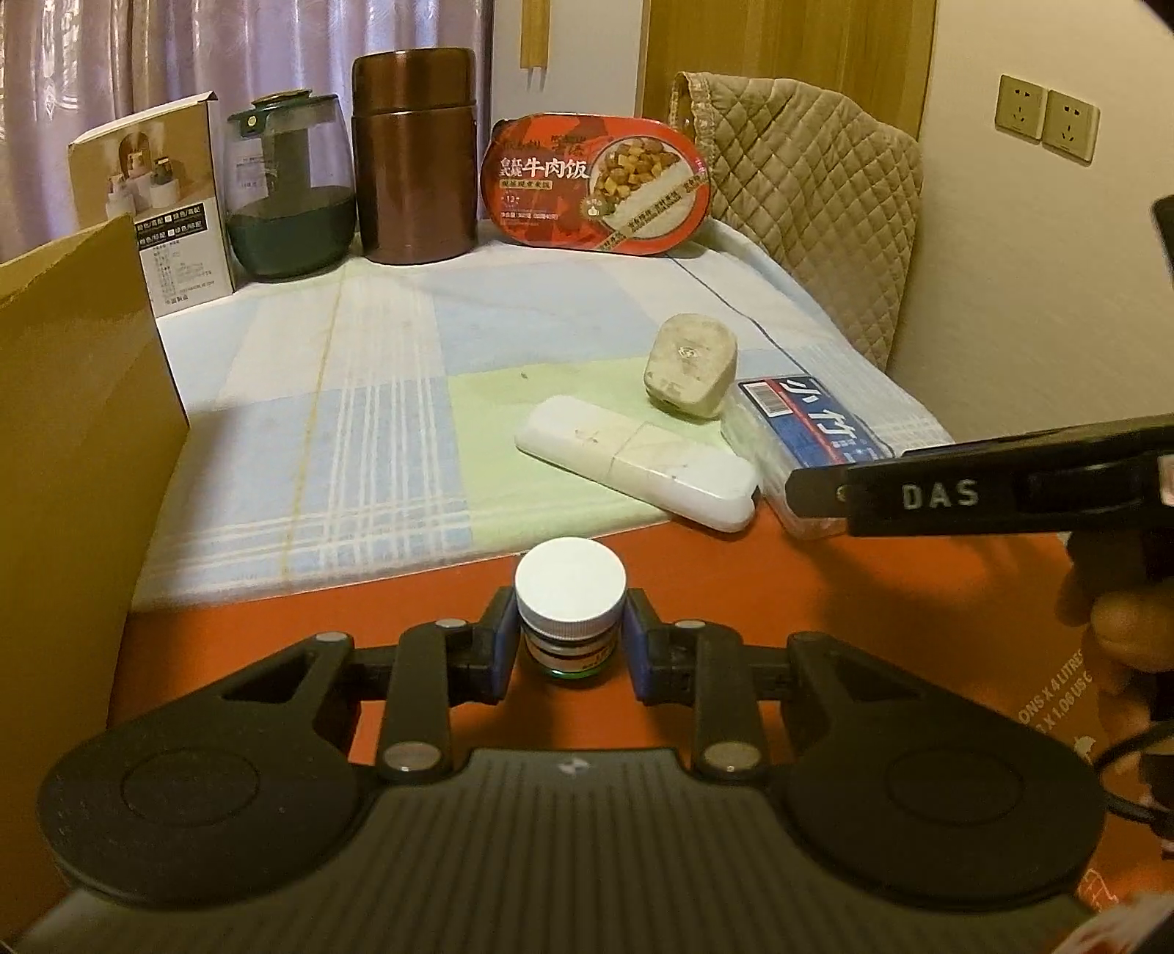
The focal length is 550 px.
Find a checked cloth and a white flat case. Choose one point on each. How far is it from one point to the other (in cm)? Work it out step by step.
Checked cloth: at (316, 412), depth ≈ 26.8 cm
White flat case: at (639, 463), depth ≈ 22.6 cm
Gap in the image plane ≈ 16.6 cm
Depth gap = 26.8 - 22.6 = 4.2 cm
Total distance = √(gap in the image plane² + depth gap²) = √(16.6² + 4.2²) = 17.1 cm
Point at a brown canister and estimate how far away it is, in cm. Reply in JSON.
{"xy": [415, 155], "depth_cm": 38.5}
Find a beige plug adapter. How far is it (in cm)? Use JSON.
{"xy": [690, 368], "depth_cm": 26.8}
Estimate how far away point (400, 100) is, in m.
0.353
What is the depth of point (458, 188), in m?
0.425
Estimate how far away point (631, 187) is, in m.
0.439
